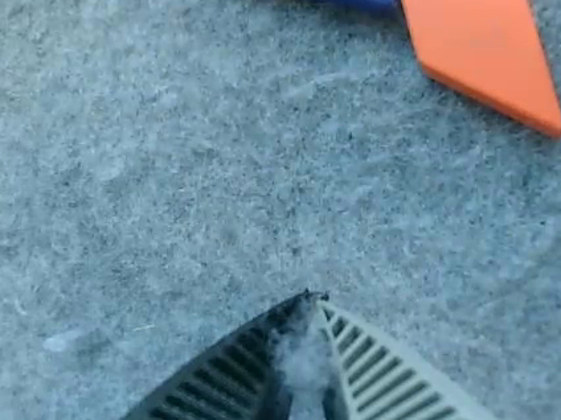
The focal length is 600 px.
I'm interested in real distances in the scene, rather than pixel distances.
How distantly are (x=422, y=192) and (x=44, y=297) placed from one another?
0.106 m

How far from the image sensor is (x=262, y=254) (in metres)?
0.147

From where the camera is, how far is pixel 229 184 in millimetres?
152

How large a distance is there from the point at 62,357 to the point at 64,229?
0.112ft

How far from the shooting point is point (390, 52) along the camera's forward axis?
0.140 m

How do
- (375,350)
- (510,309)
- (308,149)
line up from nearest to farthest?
(375,350) < (510,309) < (308,149)

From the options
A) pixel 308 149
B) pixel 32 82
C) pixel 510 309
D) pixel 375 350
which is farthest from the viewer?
pixel 32 82

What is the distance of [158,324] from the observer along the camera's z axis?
0.156m

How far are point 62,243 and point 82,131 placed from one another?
3.1 cm

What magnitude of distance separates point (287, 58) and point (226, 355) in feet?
0.252

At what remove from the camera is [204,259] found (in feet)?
0.500

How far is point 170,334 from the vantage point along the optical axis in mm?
154

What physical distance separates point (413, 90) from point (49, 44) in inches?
4.14

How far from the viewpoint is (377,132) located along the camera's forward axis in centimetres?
13.9

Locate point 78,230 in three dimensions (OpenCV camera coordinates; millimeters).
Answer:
(-54, 6, 167)

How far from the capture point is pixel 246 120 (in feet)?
0.497

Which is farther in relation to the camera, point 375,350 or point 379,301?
point 379,301

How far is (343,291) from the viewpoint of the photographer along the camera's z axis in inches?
5.45

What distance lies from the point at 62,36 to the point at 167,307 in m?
0.082

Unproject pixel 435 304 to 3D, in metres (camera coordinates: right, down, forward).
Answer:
(0.035, 0.021, 0.130)

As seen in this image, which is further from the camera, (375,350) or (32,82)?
(32,82)

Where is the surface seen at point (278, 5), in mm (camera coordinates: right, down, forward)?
(0, -51, 151)

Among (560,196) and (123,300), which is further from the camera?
(123,300)
